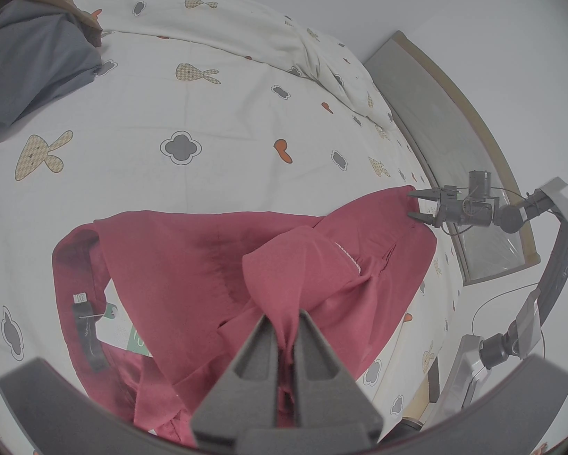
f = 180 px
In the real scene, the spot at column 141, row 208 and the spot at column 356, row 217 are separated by 267 millimeters, point to point.
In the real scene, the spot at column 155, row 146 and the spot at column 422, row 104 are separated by 1178 millimeters, point to point.
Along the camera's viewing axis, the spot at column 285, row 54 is 346 millimeters out.
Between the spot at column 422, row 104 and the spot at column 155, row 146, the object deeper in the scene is the spot at column 422, row 104.
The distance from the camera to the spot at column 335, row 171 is 314 millimeters.
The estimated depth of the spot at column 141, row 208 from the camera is 142 millimeters.
